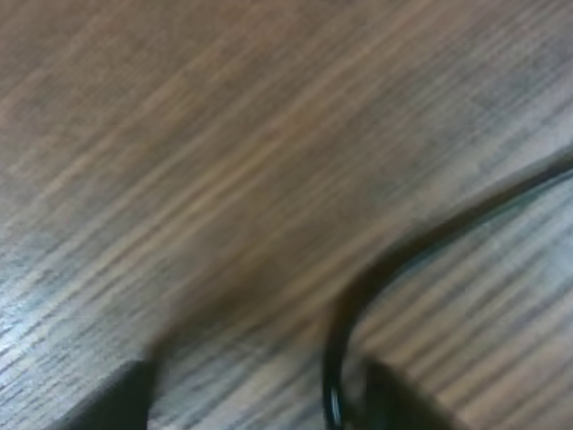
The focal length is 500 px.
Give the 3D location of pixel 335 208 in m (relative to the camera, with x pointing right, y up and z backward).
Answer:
(0.009, 0.001, -0.091)

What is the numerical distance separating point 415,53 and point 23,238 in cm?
7.8

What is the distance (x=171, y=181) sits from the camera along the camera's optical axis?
89mm

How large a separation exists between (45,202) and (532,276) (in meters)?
0.091

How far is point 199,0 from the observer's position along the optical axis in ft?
0.272

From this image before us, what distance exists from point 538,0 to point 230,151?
0.192 feet

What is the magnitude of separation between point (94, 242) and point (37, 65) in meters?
0.033

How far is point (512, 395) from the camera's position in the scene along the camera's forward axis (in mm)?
100

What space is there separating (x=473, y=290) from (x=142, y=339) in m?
0.063

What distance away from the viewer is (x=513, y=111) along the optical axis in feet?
0.292

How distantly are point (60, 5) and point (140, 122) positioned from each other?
0.024m

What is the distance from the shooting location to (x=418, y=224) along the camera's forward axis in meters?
0.093

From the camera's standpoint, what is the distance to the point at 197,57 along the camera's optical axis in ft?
0.279

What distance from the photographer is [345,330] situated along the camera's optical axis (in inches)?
3.78

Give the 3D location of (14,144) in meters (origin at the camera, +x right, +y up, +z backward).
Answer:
(-0.049, 0.013, -0.086)

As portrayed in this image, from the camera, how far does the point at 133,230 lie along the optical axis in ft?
0.297

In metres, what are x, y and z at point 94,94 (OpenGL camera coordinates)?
(-0.034, 0.021, -0.085)

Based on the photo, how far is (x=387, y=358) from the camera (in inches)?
3.84
